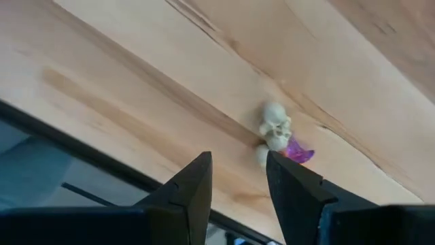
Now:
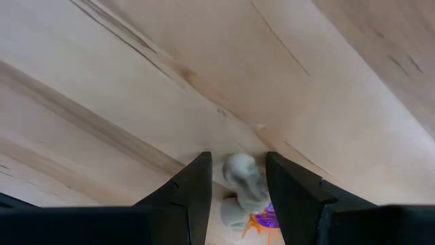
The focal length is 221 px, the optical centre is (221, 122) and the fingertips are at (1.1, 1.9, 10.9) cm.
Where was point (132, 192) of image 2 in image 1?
[193, 145]
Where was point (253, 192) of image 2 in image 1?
[278, 134]
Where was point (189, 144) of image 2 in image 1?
[232, 98]
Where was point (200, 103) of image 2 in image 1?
[241, 64]
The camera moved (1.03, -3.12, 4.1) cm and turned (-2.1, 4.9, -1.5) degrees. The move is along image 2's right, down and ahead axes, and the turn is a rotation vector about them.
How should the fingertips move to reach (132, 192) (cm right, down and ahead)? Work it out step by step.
In image 1: (193, 145)
Lens distortion: small
With the camera's turn undone = (193, 145) rotated by (2.1, -4.9, 1.5) degrees = (173, 136)
Disparity in y = 136 - 192 = -56 px
Pixels from centre = 136 - 122 = 14 px
Depth = (focal length * move down - pixels from centre * move ahead) / disparity = (221 * (-3.12) - 14 * 4.1) / (-56) = (-689.52 - 57.4) / (-56) = -746.92 / (-56) = 13.3 cm
Right of the camera = (x - centre x) * depth / focal length = (132 - 221) * 13.3 / 221 = -5.4 cm
Down from the camera = (y - centre y) * depth / focal length = (192 - 122) * 13.3 / 221 = 4.2 cm
Offset = (right, down, depth) - fingertips = (-5.4, 4.2, 13.3) - (1.1, 1.9, 10.9) = (-6.5, 2.3, 2.4) cm
Between the fingers? no
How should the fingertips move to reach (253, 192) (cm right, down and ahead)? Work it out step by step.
In image 1: (278, 134)
Lens distortion: small
With the camera's turn undone = (278, 134) rotated by (2.1, -4.9, 1.5) degrees = (258, 127)
Disparity in y = 127 - 192 = -65 px
Pixels from centre = 127 - 122 = 5 px
Depth = (focal length * move down - pixels from centre * move ahead) / disparity = (221 * (-3.12) - 5 * 4.1) / (-65) = (-689.52 - 20.5) / (-65) = -710.02 / (-65) = 10.9 cm
Right of the camera = (x - centre x) * depth / focal length = (253 - 221) * 10.9 / 221 = 1.6 cm
Down from the camera = (y - centre y) * depth / focal length = (192 - 122) * 10.9 / 221 = 3.5 cm
Offset = (right, down, depth) - fingertips = (1.6, 3.5, 10.9) - (1.1, 1.9, 10.9) = (0.5, 1.6, 0.0) cm
Between the fingers? maybe
